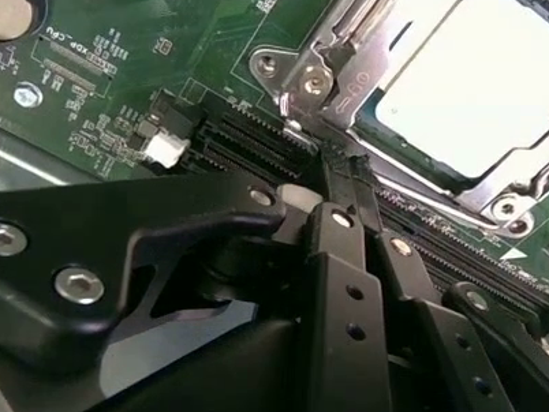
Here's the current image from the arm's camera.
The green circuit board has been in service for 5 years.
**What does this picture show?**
A black robotic gripper is reaching over the memory slots of a green computer circuit board, next to a metal-framed processor socket.

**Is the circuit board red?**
No, it is green.

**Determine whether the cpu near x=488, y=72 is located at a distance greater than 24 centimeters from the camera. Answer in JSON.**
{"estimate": false}

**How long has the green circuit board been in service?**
5 years

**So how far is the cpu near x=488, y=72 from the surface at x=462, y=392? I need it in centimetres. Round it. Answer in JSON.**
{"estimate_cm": 9}

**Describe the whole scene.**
A green circuit board fills the background, with a processor socket in a metal frame at the upper right and long black slots running diagonally across the board. Black gripper parts with silver screws cover much of the lower part of the view. The flat surface inside the socket frame looks bright white from glare.

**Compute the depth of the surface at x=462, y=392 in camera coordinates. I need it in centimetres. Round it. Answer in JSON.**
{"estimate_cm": 8}

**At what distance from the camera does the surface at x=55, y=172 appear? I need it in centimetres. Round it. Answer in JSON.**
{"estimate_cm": 17}

